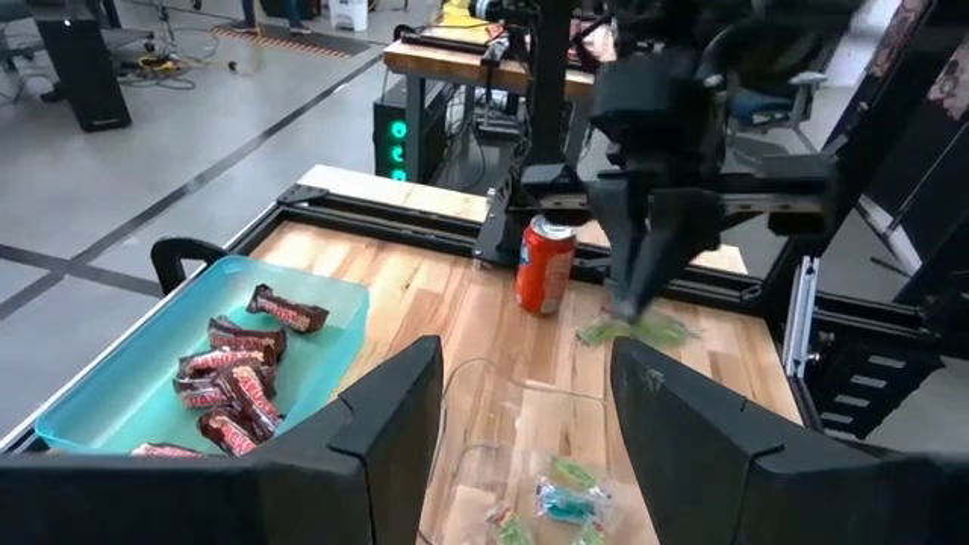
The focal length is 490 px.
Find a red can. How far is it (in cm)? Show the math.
Pixel: (542, 264)
Edge pixels: (520, 260), (570, 271)
Apparent size = sqrt((570 - 520)^2 + (271 - 260)^2) = 51 px
Real size: about 6.4 cm
Distance = focal length * real size / apparent size = 490 * 6.4 / 51 = 61.5 cm
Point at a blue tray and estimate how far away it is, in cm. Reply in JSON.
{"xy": [118, 411], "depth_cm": 46.0}
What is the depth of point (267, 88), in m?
3.575
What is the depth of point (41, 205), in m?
2.190
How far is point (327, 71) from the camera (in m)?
3.969
